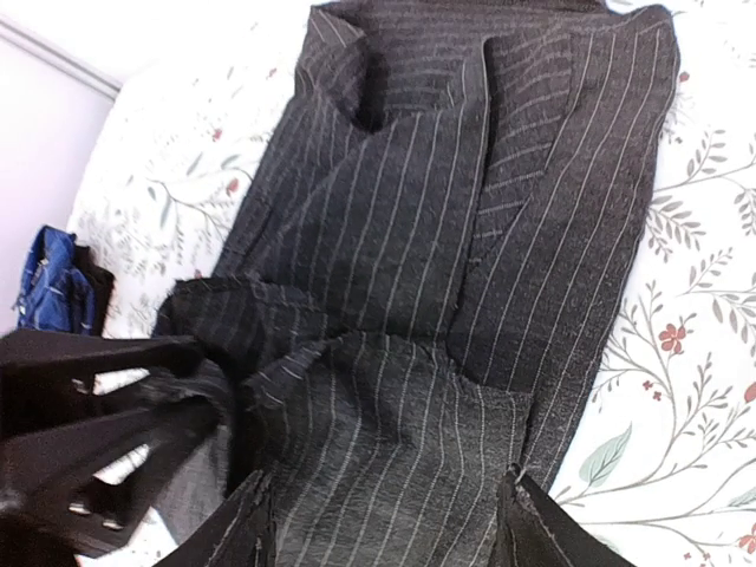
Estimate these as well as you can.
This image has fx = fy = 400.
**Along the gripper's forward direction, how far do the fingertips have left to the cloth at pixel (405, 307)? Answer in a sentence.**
The axial distance from the jaws to the cloth at pixel (405, 307) is 90 mm.

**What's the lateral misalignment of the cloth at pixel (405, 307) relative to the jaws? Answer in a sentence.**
The lateral move that lines the hand up with the cloth at pixel (405, 307) is 10 mm to the right.

